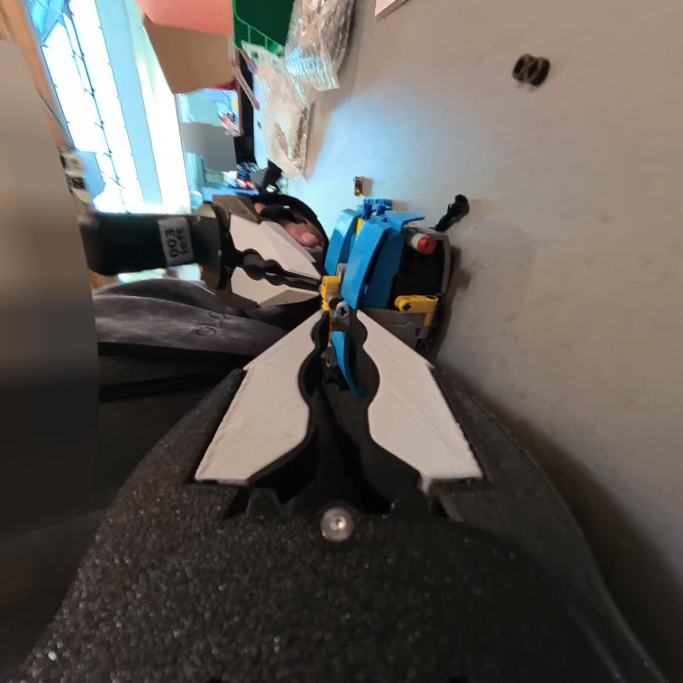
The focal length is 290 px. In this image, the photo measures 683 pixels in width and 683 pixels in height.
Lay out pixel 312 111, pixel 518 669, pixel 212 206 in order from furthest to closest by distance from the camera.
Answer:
pixel 312 111 > pixel 212 206 > pixel 518 669

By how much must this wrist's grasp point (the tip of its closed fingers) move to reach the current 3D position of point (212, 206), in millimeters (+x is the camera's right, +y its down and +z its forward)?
(-105, -96, 84)

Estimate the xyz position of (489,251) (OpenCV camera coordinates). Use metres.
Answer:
(0.070, -0.042, 0.135)

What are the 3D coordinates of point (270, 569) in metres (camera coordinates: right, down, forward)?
(-0.011, 0.037, 0.046)

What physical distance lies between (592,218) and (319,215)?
1.200 feet

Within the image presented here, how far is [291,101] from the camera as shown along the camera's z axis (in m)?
0.41

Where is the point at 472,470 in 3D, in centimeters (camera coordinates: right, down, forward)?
(2.9, 2.9, 6.4)

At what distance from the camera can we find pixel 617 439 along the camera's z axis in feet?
0.30

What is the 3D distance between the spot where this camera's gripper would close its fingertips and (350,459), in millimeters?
166

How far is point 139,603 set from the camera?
0.139ft

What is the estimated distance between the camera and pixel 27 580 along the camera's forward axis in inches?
6.84

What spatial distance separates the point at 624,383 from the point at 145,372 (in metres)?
0.36

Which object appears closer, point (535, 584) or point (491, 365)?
point (535, 584)

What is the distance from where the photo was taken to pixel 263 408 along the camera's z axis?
0.08 metres

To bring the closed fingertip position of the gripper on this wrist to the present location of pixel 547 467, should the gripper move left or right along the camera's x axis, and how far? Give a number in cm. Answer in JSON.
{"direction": "right", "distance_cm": 8.2}

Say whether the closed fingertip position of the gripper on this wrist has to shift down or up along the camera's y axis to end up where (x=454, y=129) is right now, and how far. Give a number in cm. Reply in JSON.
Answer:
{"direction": "up", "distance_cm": 9.8}

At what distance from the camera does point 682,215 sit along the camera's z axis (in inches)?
2.97

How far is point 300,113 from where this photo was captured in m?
0.42

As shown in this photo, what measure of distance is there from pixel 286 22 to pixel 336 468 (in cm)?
49.8

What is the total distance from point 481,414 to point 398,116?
21.9cm

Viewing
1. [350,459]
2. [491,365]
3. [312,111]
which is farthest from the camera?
[312,111]

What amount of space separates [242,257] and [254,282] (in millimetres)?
47

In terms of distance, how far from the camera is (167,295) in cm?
42.0

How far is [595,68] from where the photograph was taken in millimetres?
92

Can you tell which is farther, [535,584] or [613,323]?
[613,323]

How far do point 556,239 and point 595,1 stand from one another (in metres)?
0.07
